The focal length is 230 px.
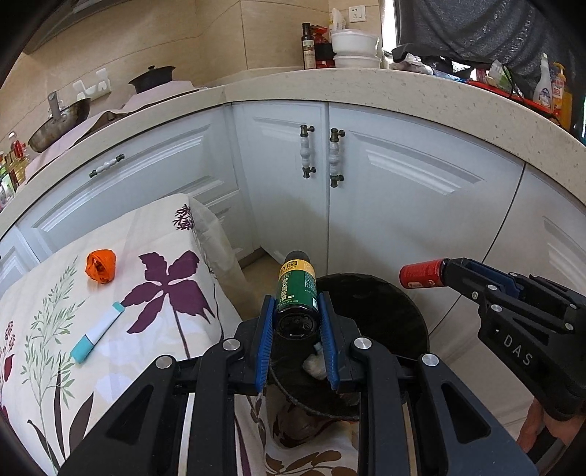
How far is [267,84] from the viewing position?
399 mm

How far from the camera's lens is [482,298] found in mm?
93

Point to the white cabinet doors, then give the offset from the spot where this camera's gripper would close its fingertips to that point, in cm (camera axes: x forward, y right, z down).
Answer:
(403,190), offset (20.3, 17.7, -12.5)

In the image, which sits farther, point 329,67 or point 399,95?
point 329,67

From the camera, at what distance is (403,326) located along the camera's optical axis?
1.202ft

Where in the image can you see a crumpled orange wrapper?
[101,266]

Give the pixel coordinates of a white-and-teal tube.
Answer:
[97, 331]

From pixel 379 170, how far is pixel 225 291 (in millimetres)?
436

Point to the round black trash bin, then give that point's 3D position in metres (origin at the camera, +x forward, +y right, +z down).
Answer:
(388,311), at (0.401, 0.181, 0.129)

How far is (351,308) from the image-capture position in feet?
1.501

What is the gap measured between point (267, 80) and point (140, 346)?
51.8 centimetres

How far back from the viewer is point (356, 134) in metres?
0.345

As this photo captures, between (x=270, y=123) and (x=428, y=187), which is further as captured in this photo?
(x=270, y=123)

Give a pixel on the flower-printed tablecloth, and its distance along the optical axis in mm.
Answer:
[165,293], 195 mm

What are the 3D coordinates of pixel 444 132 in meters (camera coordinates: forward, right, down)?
(0.223, 0.197, -0.151)

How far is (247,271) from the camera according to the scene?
1.001 metres

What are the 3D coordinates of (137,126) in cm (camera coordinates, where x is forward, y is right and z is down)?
(42.6, -42.7, -32.2)

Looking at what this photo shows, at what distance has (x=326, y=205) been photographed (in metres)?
0.508

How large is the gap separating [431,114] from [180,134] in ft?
2.076

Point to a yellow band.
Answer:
[297,266]

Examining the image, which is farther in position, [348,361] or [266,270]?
[266,270]

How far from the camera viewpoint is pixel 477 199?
233mm

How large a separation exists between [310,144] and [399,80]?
24.9 centimetres
